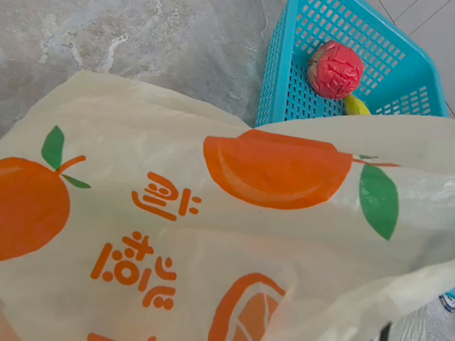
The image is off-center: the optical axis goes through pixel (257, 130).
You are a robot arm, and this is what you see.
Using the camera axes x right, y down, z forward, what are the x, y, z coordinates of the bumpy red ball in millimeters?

(132, -112, 556)

